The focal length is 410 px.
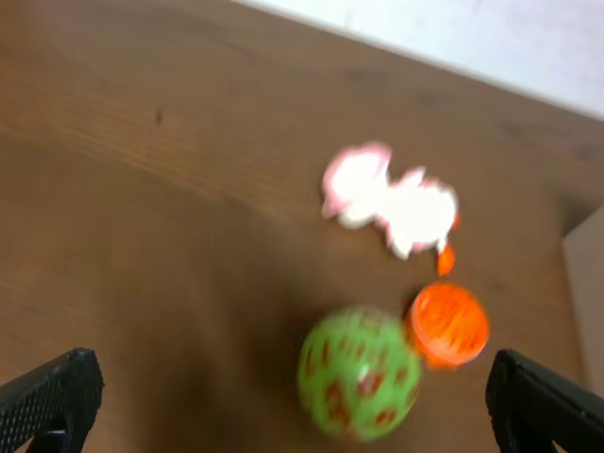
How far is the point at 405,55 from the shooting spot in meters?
0.55

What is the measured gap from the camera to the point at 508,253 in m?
0.36

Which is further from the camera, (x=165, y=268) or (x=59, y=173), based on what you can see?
(x=59, y=173)

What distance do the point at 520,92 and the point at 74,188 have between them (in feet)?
1.81

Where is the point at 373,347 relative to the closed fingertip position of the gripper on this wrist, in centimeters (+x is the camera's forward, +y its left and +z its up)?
(11.3, -4.0, -2.8)

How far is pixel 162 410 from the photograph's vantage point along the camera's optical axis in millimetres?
228

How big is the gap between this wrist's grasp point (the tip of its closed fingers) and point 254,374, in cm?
16.9

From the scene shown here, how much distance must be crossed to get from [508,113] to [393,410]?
44.5 centimetres

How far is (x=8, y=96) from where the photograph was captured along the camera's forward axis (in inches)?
13.84

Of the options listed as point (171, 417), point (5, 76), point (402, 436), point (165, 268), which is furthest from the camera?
point (5, 76)

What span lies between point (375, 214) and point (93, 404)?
261mm

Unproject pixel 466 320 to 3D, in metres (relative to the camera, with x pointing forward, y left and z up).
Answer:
(0.281, -0.111, -0.064)

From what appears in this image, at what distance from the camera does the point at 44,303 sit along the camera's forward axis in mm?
249

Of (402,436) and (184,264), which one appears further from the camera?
(184,264)

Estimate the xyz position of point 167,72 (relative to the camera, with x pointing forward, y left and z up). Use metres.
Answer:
(0.422, 0.141, 0.162)

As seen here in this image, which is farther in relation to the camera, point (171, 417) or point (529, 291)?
point (529, 291)

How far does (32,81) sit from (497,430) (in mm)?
445

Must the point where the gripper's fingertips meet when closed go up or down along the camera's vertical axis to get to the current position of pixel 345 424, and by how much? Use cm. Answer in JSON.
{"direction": "down", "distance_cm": 6.5}

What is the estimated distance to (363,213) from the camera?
0.32 meters

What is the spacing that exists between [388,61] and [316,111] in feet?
0.55

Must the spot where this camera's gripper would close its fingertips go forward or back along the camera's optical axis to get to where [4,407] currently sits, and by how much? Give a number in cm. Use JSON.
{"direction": "back", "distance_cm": 2.8}

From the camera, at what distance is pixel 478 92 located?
53.3cm

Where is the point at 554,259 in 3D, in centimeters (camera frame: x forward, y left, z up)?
(37.4, -22.7, -3.0)

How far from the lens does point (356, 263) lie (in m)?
0.32

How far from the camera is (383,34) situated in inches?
21.84

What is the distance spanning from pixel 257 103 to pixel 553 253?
0.32 meters

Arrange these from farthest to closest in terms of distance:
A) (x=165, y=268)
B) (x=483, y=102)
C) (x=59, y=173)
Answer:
(x=483, y=102), (x=59, y=173), (x=165, y=268)
